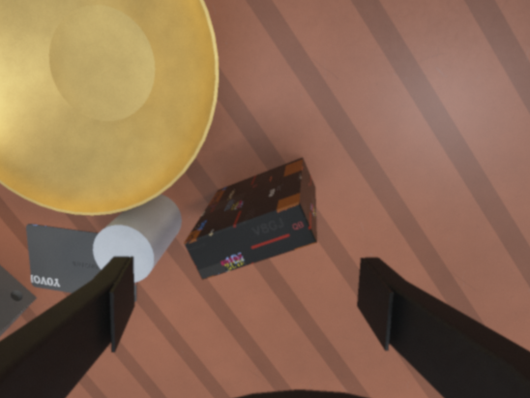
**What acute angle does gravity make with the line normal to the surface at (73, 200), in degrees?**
approximately 63 deg

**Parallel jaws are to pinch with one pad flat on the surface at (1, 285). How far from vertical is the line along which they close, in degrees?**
approximately 90 deg

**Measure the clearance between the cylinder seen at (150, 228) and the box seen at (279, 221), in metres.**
approximately 0.032 metres

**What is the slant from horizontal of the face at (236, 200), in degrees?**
approximately 90 deg

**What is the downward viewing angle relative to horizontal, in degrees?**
approximately 68 deg

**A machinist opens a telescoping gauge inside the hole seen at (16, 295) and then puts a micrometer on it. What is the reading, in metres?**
approximately 0.009 metres

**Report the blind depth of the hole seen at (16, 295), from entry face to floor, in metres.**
approximately 0.005 metres

